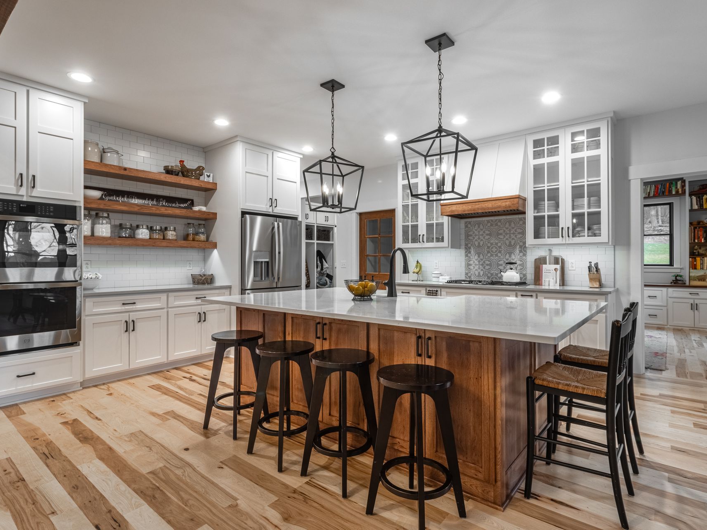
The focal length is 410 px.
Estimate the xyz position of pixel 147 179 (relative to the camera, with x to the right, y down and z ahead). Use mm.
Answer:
(-2294, -953, 4583)

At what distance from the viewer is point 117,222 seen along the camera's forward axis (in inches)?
180

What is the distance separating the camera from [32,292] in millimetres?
3418

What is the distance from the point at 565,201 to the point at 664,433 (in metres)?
2.48

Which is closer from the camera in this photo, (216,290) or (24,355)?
(24,355)

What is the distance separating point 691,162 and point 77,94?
5780mm

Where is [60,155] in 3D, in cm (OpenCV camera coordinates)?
(-258, -96, 362)

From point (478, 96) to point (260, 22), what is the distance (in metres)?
2.06

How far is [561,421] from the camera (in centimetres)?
293

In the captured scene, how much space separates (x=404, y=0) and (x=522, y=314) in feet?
6.31

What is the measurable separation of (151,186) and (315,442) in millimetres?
3836

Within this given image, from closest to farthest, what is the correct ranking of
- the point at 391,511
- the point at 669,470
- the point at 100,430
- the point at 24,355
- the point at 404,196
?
the point at 391,511 → the point at 669,470 → the point at 100,430 → the point at 24,355 → the point at 404,196

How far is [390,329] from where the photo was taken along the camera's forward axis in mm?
2319

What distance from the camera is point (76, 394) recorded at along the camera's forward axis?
362 centimetres

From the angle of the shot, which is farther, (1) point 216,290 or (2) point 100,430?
(1) point 216,290

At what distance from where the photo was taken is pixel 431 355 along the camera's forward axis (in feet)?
7.02

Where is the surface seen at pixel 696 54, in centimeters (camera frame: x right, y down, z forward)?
(253, -155, 299)

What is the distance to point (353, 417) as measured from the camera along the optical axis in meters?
2.54

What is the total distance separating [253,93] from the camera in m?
3.68

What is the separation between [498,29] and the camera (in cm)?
267

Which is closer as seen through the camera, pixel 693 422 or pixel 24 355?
pixel 693 422

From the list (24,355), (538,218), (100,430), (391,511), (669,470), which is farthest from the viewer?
(538,218)

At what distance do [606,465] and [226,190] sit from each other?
14.8 ft
